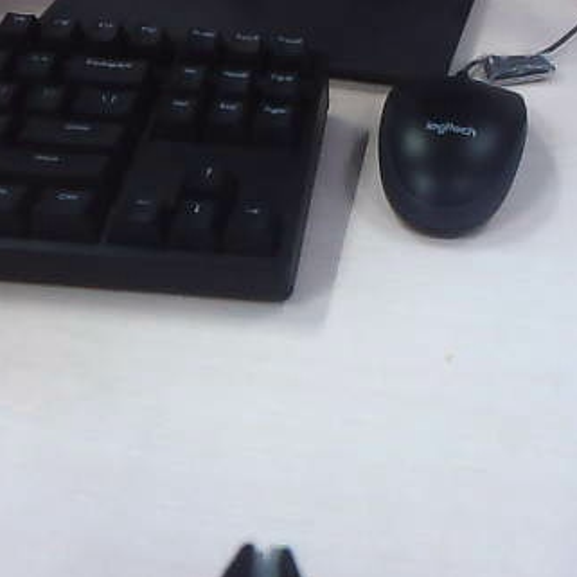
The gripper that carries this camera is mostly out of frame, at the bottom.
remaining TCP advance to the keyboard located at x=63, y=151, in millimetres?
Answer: 220 millimetres
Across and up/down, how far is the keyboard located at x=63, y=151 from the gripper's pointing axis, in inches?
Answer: 3.9 inches to the left; 1.8 inches down
